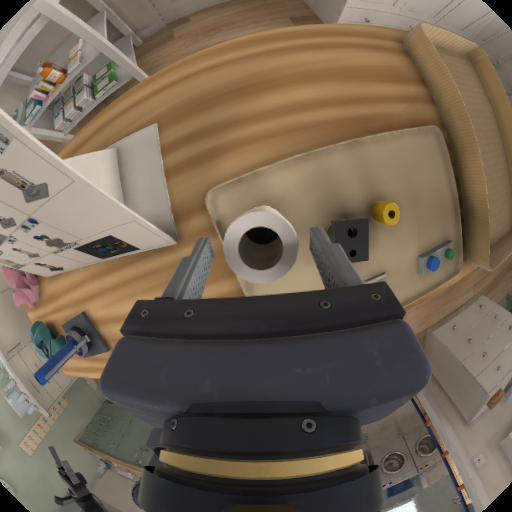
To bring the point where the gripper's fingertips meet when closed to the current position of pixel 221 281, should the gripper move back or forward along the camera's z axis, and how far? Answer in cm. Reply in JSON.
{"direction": "forward", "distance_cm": 14.4}

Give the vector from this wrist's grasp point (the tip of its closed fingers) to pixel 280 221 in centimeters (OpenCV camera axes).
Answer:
(1.4, -1.4, -1.6)

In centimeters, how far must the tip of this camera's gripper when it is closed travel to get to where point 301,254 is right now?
13.8

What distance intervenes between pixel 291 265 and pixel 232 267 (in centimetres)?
4.5

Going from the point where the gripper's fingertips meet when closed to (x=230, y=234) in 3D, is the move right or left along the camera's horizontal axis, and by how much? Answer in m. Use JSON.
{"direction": "left", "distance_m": 0.022}

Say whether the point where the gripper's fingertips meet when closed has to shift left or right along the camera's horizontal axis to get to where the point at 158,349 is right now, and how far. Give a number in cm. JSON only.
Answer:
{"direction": "left", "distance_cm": 3.6}

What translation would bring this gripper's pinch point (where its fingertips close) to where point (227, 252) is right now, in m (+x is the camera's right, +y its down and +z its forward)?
(-0.025, 0.008, -0.008)

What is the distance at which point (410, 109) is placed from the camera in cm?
21.4

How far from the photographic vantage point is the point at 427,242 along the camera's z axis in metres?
0.271

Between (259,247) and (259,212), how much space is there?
123 millimetres

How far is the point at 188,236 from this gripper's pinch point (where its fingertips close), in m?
0.164

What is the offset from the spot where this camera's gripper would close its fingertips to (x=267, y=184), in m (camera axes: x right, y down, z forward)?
(0.012, -0.085, 0.099)

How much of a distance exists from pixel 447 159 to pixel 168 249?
1.656 feet

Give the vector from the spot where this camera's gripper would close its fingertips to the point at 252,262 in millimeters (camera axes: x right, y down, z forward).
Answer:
(-7, 17, 37)

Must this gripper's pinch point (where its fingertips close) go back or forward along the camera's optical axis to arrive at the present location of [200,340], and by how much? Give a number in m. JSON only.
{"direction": "back", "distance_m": 0.101}

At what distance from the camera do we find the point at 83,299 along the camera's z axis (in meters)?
0.338

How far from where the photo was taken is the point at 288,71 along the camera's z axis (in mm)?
216

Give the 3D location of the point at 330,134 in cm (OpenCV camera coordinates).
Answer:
(10.5, -17.1, 24.2)

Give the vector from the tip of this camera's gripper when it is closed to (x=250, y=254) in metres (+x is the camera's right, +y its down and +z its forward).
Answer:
(-0.010, 0.009, 0.060)

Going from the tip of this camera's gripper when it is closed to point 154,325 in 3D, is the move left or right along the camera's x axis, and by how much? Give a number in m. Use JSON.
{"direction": "left", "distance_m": 0.042}
